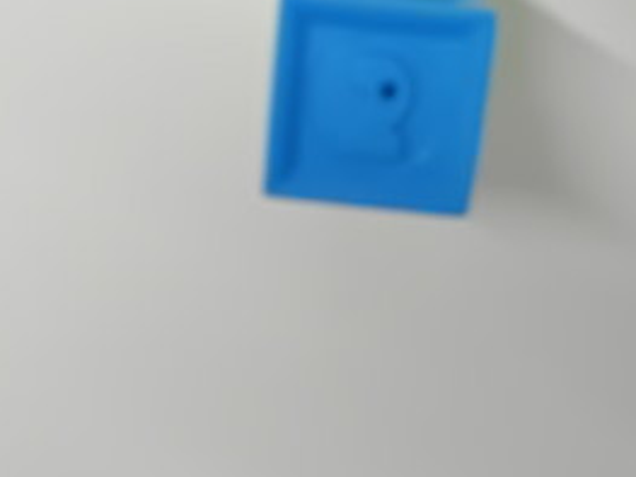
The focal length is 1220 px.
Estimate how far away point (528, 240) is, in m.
0.424
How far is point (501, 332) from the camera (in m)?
0.433
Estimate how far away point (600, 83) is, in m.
0.409
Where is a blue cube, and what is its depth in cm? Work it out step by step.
Pixel: (385, 54)
Edges: (273, 78), (484, 103)
Span in pixels = √((484 − 273)² + (103 − 78)²) = 212 px
Physical span ≈ 5.3 cm
Depth = focal length × physical span / span in pixels = 1220 × 5.3 / 212 = 30.5 cm
